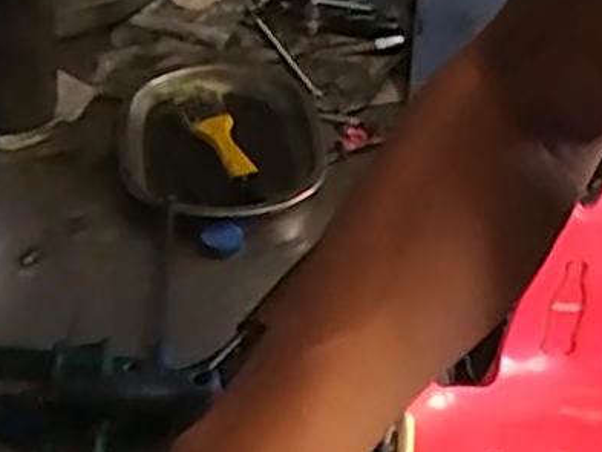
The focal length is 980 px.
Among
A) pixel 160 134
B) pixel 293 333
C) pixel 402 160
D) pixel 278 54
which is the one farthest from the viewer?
pixel 278 54

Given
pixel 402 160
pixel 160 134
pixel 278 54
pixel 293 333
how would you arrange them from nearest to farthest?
1. pixel 293 333
2. pixel 402 160
3. pixel 160 134
4. pixel 278 54

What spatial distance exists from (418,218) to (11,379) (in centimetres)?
32.8

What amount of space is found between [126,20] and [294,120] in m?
0.218

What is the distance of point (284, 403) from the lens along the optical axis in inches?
12.08

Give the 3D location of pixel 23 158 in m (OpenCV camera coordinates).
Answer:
(-0.219, -0.053, 0.767)

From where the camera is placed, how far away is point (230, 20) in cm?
94.7

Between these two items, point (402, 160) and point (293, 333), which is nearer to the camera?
point (293, 333)

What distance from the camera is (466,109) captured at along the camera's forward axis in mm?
382

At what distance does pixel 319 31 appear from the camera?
945 millimetres

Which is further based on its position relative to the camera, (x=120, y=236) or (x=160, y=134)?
(x=160, y=134)

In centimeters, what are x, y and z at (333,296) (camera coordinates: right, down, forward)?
(1.1, 2.5, 34.1)

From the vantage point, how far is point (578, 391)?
1.148 meters

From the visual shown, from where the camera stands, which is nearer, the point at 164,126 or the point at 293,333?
the point at 293,333

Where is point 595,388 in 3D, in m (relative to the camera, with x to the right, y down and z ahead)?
(0.344, 0.190, 1.151)

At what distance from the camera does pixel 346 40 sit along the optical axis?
0.923 meters

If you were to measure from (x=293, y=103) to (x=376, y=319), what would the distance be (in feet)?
1.785

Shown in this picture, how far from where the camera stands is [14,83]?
2.733 feet

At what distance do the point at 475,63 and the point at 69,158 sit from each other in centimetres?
45.9

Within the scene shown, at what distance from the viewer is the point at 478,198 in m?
0.379

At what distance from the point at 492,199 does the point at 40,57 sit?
0.588 meters

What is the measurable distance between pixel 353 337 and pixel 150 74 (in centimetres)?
57.7

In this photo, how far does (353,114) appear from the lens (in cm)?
83.7
